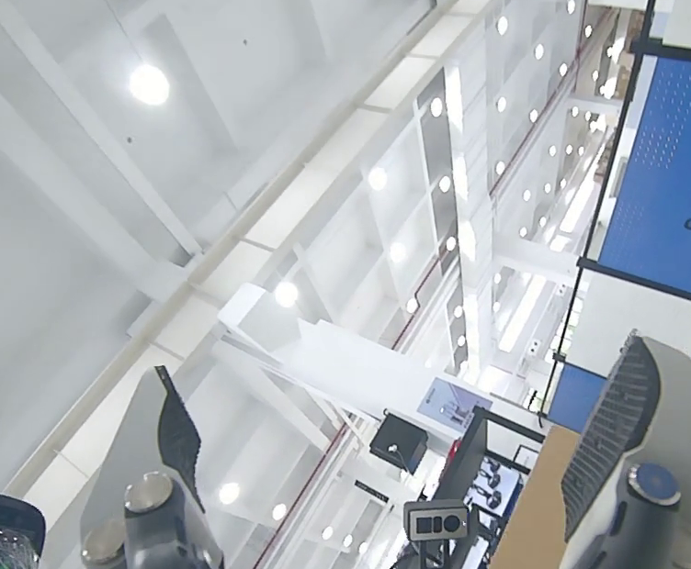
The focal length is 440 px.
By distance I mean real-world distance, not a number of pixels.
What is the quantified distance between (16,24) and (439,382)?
365.3 cm

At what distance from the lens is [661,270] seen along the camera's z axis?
8.661 feet

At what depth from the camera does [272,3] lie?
4016mm

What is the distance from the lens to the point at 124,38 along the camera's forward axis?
3.385 metres

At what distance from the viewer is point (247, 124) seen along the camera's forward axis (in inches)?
168.10

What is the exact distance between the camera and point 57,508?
3133mm

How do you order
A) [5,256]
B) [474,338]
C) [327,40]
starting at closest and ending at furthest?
1. [5,256]
2. [327,40]
3. [474,338]

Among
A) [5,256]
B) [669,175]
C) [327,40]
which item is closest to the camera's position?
[669,175]

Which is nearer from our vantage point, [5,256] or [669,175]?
[669,175]

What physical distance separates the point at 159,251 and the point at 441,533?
4.074 meters

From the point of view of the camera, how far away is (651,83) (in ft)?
6.462

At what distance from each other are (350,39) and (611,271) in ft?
11.369

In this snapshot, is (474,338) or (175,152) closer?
(175,152)

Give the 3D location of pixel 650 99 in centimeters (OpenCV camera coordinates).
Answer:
(148.4, -91.5, 201.8)

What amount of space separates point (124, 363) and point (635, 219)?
3781mm

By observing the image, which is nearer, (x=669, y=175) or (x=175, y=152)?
(x=669, y=175)

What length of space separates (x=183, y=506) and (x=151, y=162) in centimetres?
416.4

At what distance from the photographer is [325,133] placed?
4.640m

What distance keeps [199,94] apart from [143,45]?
0.534 meters

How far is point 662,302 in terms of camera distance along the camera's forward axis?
2.696 m

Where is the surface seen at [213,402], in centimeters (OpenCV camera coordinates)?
(-125.9, 116.5, 443.3)

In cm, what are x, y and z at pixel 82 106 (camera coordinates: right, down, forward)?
(-171.9, -114.9, 320.6)

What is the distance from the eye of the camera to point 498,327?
6473 mm
